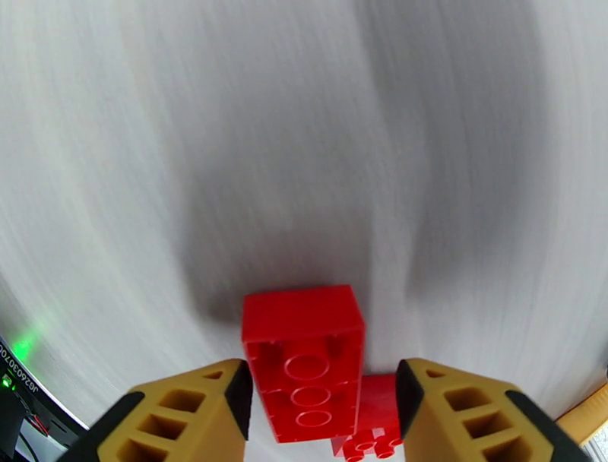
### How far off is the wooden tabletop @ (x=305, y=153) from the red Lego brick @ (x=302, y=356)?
approx 0.054 m

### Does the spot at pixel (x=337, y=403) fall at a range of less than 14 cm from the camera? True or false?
True.

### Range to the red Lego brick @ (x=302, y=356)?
It's roughly 0.082 m from the lens.

